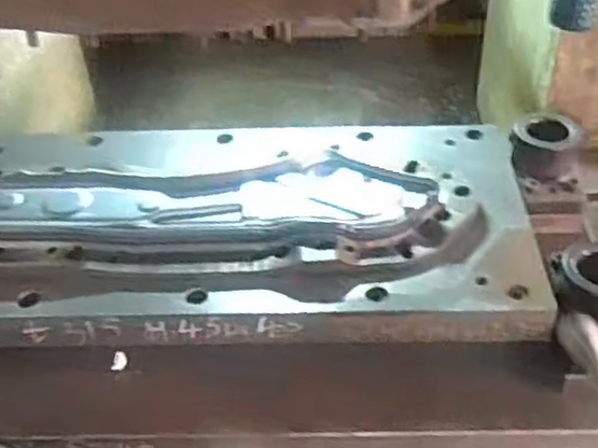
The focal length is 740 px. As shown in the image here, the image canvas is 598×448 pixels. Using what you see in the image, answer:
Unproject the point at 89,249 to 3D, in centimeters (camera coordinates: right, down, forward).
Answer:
(-19.4, 2.3, 69.4)

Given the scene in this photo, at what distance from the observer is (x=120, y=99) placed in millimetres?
1725

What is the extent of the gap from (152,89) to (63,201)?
3.479ft

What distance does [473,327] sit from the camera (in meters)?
0.649

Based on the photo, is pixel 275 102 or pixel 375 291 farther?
pixel 275 102

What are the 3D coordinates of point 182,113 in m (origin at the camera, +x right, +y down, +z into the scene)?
(-0.276, -0.263, 1.772)

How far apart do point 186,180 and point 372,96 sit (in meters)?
1.109

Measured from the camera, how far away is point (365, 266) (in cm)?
67.2

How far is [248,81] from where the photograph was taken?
72.60 inches

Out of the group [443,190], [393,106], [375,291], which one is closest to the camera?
[375,291]

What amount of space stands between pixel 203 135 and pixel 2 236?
0.840 ft

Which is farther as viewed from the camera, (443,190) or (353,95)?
(353,95)

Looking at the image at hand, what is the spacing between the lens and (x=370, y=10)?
1.834ft

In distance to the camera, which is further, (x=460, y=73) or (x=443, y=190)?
(x=460, y=73)

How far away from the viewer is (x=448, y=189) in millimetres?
737

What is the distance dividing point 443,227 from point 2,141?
0.514 meters

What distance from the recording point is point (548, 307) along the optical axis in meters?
0.644

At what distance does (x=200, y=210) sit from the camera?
72.1cm

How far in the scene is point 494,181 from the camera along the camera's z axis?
75.1 centimetres

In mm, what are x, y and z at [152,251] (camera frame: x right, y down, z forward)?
(-135, 25, 690)

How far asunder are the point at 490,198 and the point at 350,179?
14.1cm

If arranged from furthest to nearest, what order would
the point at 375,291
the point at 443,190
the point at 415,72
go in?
the point at 415,72 > the point at 443,190 > the point at 375,291

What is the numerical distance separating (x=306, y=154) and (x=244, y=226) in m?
0.134
